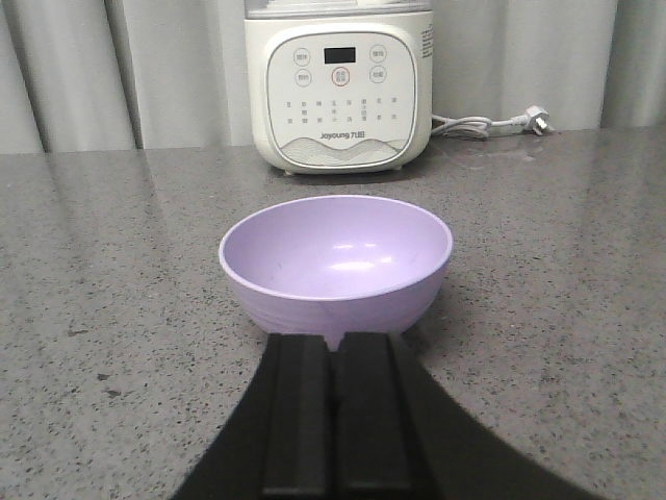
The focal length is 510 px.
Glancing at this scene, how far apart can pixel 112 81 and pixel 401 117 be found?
41.4 centimetres

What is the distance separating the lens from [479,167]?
1.937 ft

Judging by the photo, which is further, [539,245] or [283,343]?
[539,245]

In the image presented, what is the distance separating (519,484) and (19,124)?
0.824 m

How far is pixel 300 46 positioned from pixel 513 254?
0.905ft

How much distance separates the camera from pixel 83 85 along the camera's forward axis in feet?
2.295

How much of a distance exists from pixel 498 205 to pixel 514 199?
0.082 ft

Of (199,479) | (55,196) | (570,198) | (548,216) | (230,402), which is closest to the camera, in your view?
(199,479)

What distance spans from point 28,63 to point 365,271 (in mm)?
622

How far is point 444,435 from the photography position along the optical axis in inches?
2.96

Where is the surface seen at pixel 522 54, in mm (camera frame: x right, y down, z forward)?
(250, -238, 692)

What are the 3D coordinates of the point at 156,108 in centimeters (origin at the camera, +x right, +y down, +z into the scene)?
(-24.3, -17.1, 70.9)

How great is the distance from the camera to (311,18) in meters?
0.493

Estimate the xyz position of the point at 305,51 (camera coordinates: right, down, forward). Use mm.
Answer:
(-28, -175, 496)

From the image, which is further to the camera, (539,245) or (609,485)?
(539,245)

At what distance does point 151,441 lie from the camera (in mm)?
247

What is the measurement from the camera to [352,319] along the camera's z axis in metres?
0.249

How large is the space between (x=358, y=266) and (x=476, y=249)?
11.5 centimetres

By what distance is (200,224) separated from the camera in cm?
48.0

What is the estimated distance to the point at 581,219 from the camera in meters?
0.450

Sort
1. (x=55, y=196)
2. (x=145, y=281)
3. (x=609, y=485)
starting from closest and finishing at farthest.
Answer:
1. (x=609, y=485)
2. (x=145, y=281)
3. (x=55, y=196)

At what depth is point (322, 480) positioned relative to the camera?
0.228ft

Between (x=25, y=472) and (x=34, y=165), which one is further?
(x=34, y=165)
